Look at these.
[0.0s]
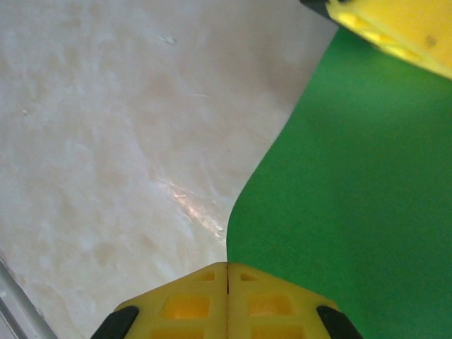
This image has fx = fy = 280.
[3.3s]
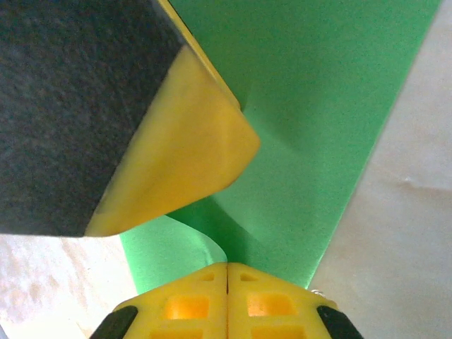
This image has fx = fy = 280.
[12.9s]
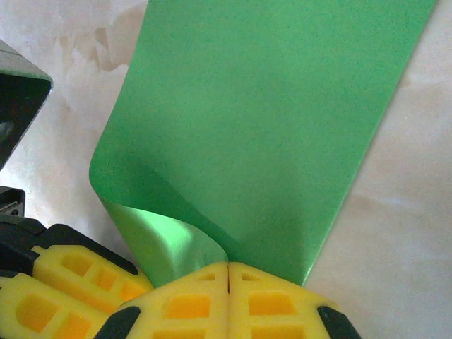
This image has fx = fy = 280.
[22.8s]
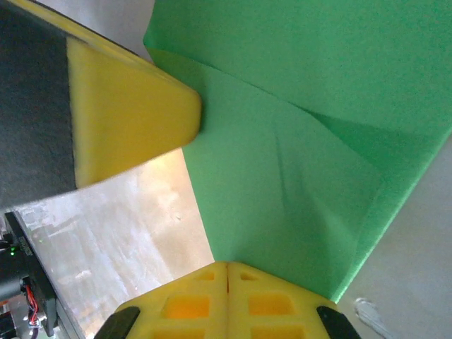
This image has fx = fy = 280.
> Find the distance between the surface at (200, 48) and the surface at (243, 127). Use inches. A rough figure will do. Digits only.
1
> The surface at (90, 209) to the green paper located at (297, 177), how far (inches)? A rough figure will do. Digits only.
6
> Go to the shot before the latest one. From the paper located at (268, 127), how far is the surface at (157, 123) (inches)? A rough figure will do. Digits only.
2
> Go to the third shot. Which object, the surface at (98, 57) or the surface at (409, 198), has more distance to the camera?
surface at (98, 57)
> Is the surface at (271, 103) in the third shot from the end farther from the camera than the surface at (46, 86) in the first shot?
No.
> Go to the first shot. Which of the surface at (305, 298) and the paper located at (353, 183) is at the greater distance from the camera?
paper located at (353, 183)
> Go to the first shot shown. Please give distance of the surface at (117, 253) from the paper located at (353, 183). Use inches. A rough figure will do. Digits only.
5
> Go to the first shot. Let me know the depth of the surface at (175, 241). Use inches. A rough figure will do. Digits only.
5
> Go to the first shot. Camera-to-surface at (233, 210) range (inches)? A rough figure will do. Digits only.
5
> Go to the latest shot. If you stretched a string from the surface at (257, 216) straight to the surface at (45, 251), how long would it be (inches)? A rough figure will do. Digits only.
12
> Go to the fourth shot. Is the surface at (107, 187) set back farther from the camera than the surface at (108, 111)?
Yes.
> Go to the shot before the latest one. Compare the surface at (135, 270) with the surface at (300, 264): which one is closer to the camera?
surface at (300, 264)
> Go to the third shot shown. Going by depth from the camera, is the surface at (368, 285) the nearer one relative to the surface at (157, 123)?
Yes.
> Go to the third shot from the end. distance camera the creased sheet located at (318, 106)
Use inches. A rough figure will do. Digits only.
3
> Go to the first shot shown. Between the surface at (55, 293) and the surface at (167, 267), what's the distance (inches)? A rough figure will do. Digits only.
3
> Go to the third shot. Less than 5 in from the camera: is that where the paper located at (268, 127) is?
Yes.
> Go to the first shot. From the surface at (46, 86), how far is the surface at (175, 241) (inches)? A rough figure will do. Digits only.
5
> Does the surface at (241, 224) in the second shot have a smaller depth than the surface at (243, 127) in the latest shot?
No.
